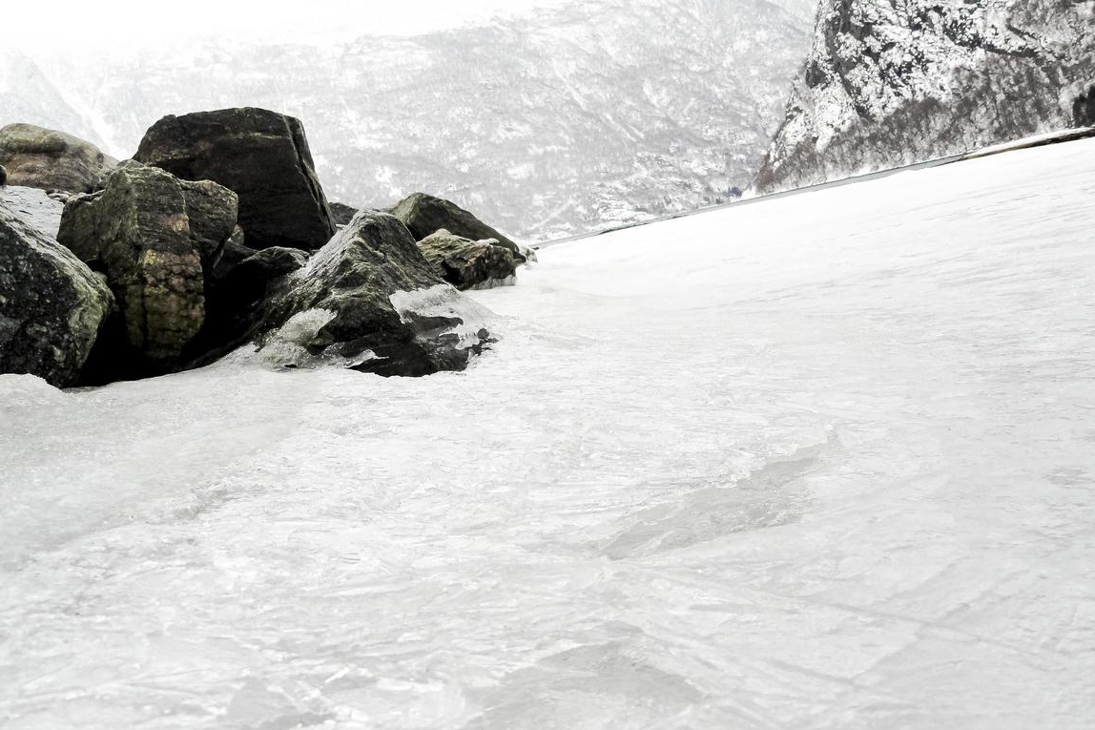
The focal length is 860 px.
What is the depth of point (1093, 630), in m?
1.347
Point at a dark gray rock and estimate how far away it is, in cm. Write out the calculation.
Position in the image: (369, 308)
Edges: (262, 301), (484, 316)
Size in pixels = sqrt((484 - 262)^2 + (316 - 301)^2) = 223 px
Real size: about 90.0 cm
Depth = focal length * real size / size in pixels = 860 * 90.0 / 223 = 347.1 cm
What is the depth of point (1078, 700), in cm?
125.5
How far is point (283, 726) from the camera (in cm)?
131.9
